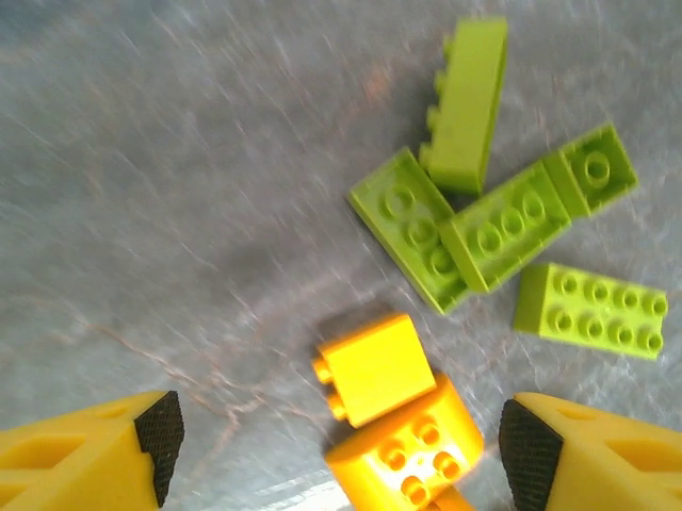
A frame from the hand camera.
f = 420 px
<question>Before the grasp: does the small orange studded plastic brick at [377, 367] fit within a 2 in grip aperture? Write 1 for yes and 0 for no.</question>
<answer>1</answer>
<question>Wider than 2.6 in? I mean the green brick at [399, 202]. Write 1 for yes and 0 for no.</question>
<answer>0</answer>
